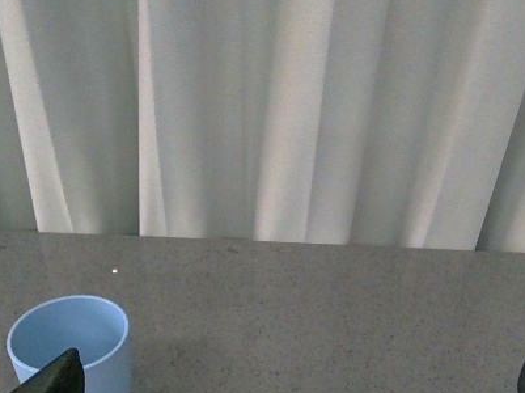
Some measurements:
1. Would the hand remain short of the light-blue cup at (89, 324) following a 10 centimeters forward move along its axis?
yep
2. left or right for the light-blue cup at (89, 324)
left
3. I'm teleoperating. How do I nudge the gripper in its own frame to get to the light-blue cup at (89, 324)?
left 12.8 centimeters / down 17.0 centimeters / forward 23.9 centimeters
